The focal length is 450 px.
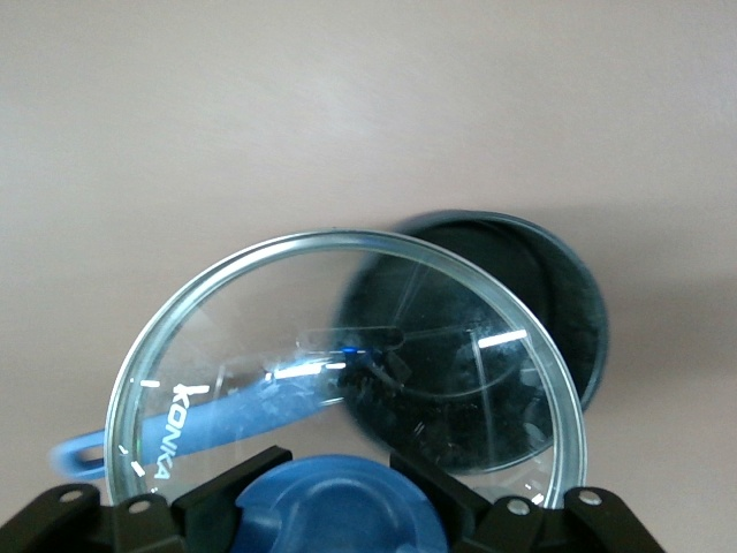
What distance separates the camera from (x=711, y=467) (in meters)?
0.381

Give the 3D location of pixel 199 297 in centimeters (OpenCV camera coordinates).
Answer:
(-6.3, 0.6, 16.4)

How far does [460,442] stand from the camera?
7.63 inches

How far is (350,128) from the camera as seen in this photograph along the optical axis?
12.54 inches

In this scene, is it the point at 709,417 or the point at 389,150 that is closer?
the point at 389,150

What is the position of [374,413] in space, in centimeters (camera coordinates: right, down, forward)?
(0.1, 5.6, 19.0)

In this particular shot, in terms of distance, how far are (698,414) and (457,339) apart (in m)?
0.314

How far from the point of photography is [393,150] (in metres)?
0.322

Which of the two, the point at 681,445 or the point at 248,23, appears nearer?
the point at 248,23

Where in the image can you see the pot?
(540,312)

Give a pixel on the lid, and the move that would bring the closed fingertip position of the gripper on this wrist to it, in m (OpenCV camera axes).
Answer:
(347, 347), offset (0.000, -0.035, 0.019)

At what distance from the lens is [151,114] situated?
316 millimetres

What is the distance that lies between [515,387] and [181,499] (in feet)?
0.416

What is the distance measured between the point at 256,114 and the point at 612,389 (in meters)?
0.352

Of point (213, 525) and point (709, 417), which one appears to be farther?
point (709, 417)

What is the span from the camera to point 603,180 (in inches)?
12.89

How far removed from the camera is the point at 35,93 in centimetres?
31.2

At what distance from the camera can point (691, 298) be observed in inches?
13.69

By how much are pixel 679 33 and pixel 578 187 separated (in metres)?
0.119
